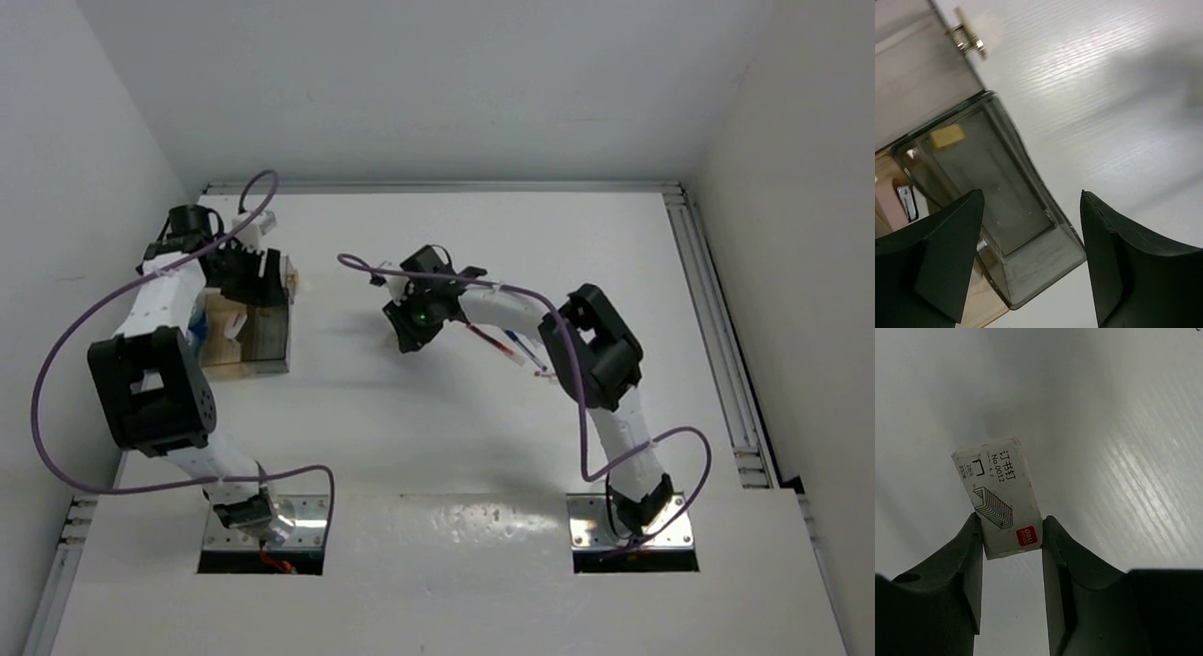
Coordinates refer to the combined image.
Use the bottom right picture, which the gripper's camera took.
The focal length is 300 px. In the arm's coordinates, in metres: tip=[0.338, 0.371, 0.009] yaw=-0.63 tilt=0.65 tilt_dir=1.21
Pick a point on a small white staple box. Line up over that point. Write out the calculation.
Small white staple box: pixel (998, 495)
Where the gripper would land: (1014, 520)
Gap right in the image: about -0.005 m
Gap up in the image: about 0.016 m
Image right, in the arm's axes = (cos(yaw), sin(yaw)) = (cos(-0.63), sin(-0.63)) = (0.808, -0.589)
Image up, in the arm's axes = (-sin(yaw), cos(yaw)) = (0.589, 0.808)
Move = gap right * image right + gap up * image up = -0.005 * (0.808, -0.589) + 0.016 * (0.589, 0.808) = (0.005, 0.016) m
Target = tip + move = (0.338, 0.371) + (0.005, 0.016) = (0.343, 0.387) m
Length of the move = sqrt(0.005^2 + 0.016^2) = 0.017 m
Lined up already (within 0.02 m)? 0.017 < 0.02, so yes
